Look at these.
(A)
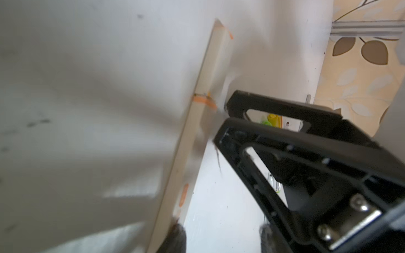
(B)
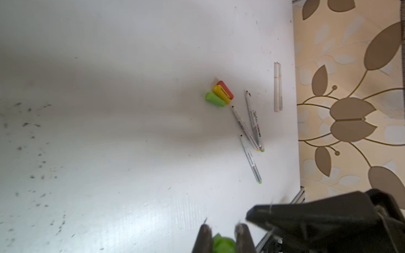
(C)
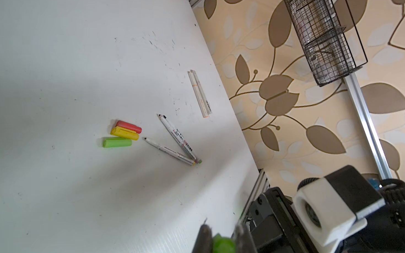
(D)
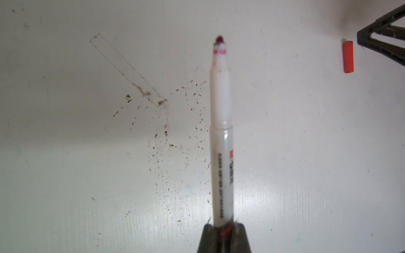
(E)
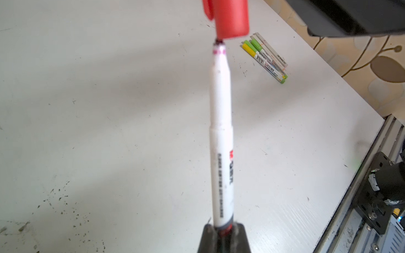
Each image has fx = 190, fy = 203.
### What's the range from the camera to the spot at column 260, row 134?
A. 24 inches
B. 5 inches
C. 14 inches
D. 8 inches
C.

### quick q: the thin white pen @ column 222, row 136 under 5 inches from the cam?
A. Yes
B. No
A.

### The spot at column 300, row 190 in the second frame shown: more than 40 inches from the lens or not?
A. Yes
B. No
B.

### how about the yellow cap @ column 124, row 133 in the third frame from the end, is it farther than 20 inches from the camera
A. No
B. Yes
A.

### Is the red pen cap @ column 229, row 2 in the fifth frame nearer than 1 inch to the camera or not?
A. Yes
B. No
B.

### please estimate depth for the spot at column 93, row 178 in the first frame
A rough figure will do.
3 inches

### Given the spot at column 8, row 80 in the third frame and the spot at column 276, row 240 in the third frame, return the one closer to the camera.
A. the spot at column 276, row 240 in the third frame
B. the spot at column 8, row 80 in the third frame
A.

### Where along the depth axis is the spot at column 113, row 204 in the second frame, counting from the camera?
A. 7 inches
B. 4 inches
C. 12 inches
A.

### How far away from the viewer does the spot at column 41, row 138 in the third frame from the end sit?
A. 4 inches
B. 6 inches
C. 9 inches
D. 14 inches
C.

